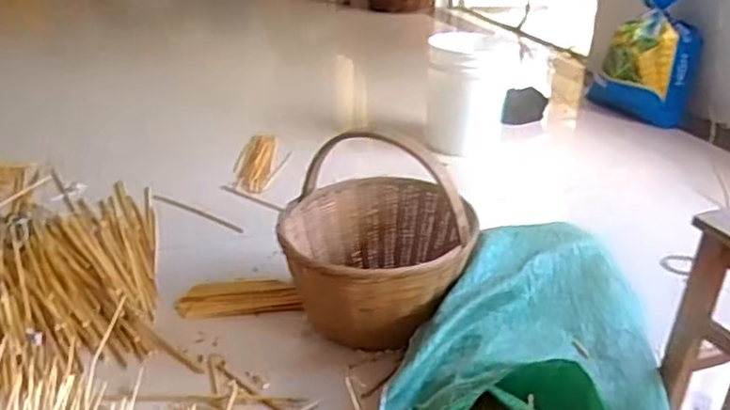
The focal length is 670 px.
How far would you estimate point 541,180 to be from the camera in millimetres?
2657

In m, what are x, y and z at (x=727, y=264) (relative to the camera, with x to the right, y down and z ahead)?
(0.543, 0.089, 1.007)

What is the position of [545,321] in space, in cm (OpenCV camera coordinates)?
(33.9, 21.9, 126.5)

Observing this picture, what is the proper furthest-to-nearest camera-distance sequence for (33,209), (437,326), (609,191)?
1. (609,191)
2. (33,209)
3. (437,326)

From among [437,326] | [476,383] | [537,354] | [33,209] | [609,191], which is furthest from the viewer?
[609,191]

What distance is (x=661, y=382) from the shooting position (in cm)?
113.8

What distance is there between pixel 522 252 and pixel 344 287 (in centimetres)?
38.6

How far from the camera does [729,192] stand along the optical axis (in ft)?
7.124

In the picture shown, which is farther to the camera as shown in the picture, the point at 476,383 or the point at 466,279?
the point at 466,279

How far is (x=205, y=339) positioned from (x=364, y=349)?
34.4 cm

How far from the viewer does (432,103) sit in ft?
8.212

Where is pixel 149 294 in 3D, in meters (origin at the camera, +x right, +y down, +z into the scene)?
(-0.509, 0.212, 1.586)

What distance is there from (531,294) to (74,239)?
118.6 centimetres

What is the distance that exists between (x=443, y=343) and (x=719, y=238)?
0.499m

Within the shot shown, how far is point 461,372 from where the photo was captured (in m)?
1.136

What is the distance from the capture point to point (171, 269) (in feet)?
5.550

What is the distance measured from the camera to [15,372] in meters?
1.291

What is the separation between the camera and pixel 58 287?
5.182 ft

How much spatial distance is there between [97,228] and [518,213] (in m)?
1.423

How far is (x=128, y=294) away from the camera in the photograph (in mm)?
1578

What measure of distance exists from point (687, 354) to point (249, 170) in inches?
59.23

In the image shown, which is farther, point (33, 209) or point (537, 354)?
point (33, 209)
